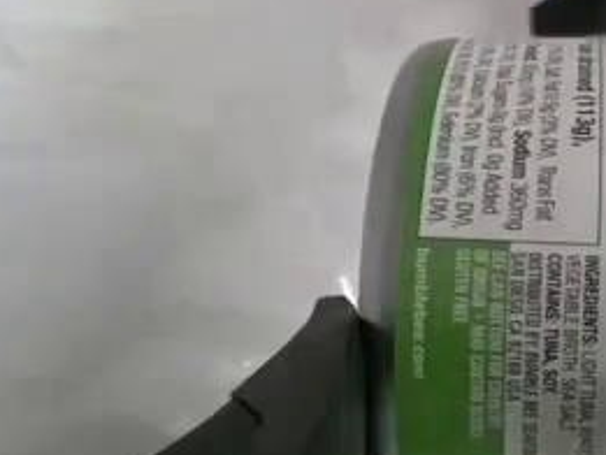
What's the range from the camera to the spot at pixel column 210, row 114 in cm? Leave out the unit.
18
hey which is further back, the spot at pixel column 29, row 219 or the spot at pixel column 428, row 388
spot at pixel column 29, row 219
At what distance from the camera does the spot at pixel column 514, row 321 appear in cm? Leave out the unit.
8
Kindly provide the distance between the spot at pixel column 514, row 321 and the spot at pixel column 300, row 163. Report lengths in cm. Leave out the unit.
13
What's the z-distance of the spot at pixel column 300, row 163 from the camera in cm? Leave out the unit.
20
